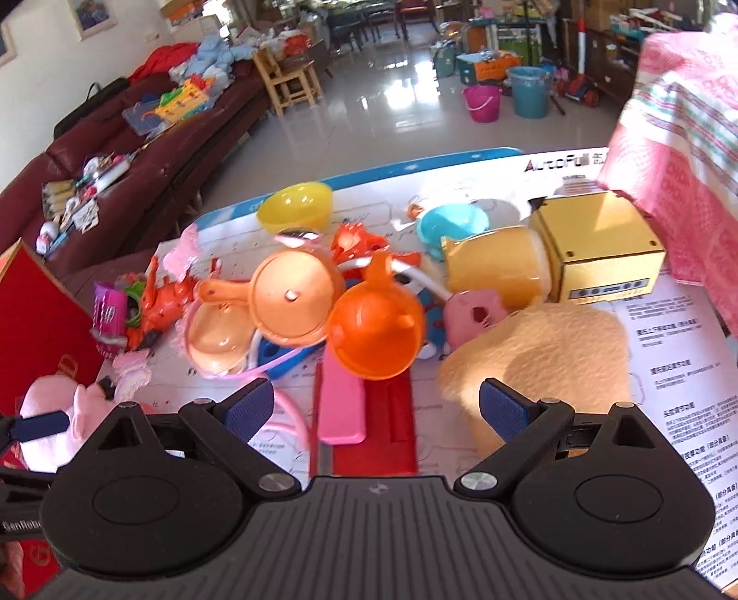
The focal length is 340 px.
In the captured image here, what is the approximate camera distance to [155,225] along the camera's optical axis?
4.221ft

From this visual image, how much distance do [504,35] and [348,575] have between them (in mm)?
2889

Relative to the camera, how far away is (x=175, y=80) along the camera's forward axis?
1.903 m

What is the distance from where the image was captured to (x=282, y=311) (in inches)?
11.15

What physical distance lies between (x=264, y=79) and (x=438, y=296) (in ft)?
8.674

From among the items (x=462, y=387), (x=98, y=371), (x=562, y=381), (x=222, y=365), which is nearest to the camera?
(x=562, y=381)

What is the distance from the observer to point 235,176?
6.096ft

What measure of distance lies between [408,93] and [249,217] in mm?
2107

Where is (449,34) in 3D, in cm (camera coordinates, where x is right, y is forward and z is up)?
(56.2, 213.8, 210.6)

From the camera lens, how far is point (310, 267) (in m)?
0.284

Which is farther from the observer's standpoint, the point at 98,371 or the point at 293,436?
the point at 98,371

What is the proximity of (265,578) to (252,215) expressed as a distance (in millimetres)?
525

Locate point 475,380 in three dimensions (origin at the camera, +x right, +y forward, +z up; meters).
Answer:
(0.053, 0.182, -0.045)

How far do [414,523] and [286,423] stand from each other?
0.844ft

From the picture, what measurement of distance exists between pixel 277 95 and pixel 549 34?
7.164ft

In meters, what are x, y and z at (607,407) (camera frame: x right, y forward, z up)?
(0.116, 0.141, -0.055)

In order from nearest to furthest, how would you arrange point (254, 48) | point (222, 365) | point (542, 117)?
point (222, 365) < point (542, 117) < point (254, 48)

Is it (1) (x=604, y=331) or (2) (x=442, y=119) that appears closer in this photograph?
(1) (x=604, y=331)

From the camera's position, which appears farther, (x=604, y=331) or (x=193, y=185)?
(x=193, y=185)

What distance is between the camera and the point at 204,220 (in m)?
0.556

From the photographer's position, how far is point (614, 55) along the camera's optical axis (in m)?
1.133

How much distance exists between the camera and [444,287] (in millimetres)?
295

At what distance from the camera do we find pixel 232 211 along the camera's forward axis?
1.793 ft
